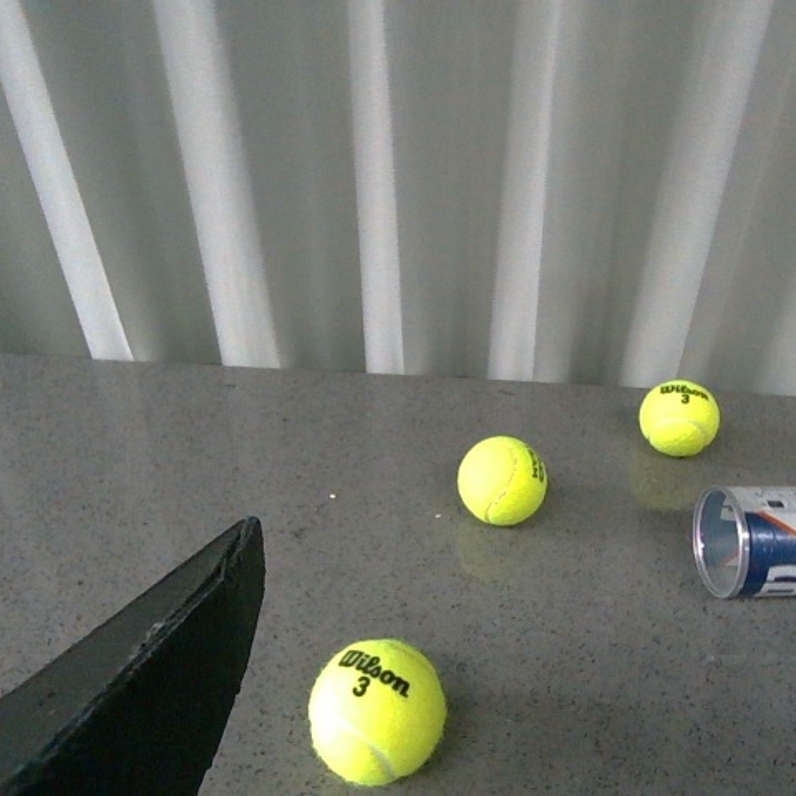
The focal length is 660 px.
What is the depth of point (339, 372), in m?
0.70
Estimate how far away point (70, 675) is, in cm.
6.7
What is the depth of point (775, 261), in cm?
65.7
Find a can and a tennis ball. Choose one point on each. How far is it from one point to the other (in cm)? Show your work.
Can: pixel (752, 529), depth ≈ 42.1 cm
Tennis ball: pixel (378, 708), depth ≈ 30.7 cm
Difference across the image ≈ 23.1 cm
Depth difference = 42.1 - 30.7 = 11.4 cm
Distance = √(difference across the image² + depth difference²) = √(23.1² + 11.4²) = 25.8 cm
